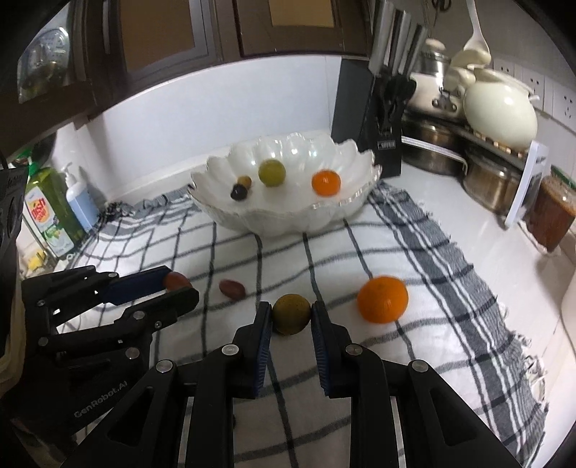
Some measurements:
Q: How far does pixel column 279, row 295 lie from the point of view of this shot? [cm] Roughly is fine. Digits only.
A: 22
Q: Distance from camera: which is greater, pixel column 167, row 214 or pixel column 163, row 241?
A: pixel column 167, row 214
Q: Which is nearer to the camera, would you say: pixel column 318, row 301 or pixel column 197, row 239?
A: pixel column 318, row 301
